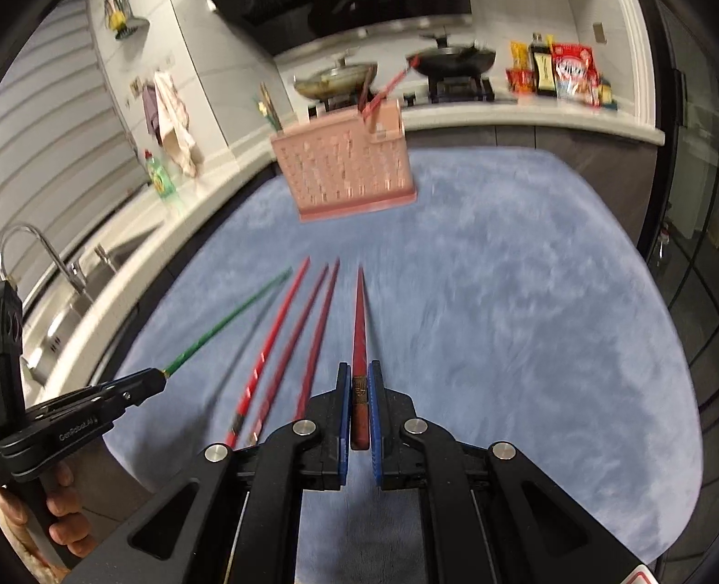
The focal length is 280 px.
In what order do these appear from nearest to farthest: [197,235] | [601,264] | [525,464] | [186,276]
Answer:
[525,464] → [601,264] → [186,276] → [197,235]

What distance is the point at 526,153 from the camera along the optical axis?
0.457 m

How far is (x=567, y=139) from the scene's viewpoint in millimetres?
559

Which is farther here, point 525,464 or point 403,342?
point 403,342

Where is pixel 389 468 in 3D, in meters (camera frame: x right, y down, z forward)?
(0.007, 0.044, 0.061)

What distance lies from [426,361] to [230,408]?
0.176 metres

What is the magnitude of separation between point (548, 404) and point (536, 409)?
0.034ft

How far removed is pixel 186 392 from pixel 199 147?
912 millimetres

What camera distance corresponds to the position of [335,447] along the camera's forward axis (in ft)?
0.221

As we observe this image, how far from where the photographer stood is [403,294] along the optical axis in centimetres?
26.8

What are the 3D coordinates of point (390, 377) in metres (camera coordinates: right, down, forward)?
(0.024, 0.065, 0.210)

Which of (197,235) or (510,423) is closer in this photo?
(510,423)

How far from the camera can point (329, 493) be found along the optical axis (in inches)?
6.10

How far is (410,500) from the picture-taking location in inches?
5.53

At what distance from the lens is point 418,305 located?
0.254 m

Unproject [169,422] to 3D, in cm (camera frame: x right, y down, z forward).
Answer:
(-19.6, 13.2, 22.2)

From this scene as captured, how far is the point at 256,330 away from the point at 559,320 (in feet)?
0.957

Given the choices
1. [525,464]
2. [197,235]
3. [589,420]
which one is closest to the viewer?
[525,464]

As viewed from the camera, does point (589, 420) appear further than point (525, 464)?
Yes

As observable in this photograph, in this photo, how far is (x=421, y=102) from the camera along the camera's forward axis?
75.4 cm

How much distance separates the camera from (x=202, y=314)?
33.2 centimetres

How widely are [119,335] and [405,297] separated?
46.7 centimetres

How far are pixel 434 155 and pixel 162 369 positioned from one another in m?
0.591
